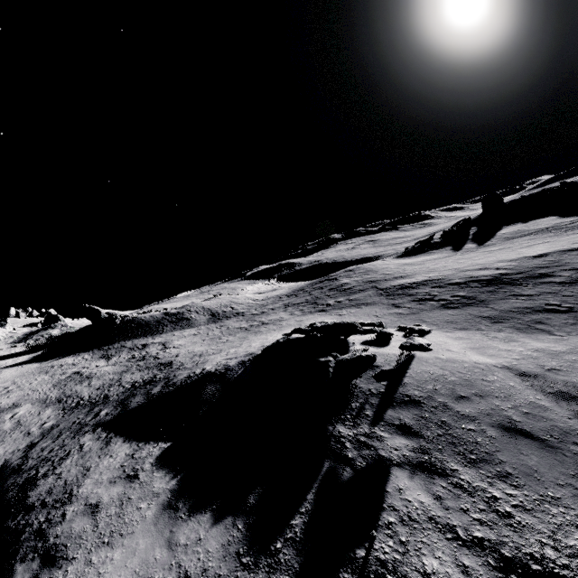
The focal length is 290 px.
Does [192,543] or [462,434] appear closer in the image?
[192,543]

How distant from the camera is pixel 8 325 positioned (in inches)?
1887

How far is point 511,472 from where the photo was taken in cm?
590

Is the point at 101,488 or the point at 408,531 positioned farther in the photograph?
the point at 101,488

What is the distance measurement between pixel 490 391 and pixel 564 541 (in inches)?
150

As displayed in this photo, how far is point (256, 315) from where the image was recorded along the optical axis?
2989 cm

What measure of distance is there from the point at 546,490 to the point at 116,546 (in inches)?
343

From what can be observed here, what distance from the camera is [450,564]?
4.43 metres

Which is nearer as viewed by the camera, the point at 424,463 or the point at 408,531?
the point at 408,531

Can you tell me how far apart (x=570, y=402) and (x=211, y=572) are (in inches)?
349

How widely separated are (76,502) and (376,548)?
7914mm

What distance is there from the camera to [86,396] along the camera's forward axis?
61.1 ft

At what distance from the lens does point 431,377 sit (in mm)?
9023

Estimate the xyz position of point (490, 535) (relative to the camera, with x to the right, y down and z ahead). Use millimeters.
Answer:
(3350, 4085, 4797)

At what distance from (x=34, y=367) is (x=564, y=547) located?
39.4 meters

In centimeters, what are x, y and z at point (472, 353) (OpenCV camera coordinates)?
(631, 222, 993)

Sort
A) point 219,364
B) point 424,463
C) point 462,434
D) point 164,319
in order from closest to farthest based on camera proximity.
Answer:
point 424,463, point 462,434, point 219,364, point 164,319

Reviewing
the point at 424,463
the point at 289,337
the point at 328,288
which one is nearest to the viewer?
the point at 424,463

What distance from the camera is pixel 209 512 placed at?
6324 millimetres

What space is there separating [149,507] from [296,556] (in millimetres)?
4143

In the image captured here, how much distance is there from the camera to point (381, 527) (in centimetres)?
504

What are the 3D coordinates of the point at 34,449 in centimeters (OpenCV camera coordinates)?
(-1126, 710, 1280)

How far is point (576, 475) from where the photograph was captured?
5625mm
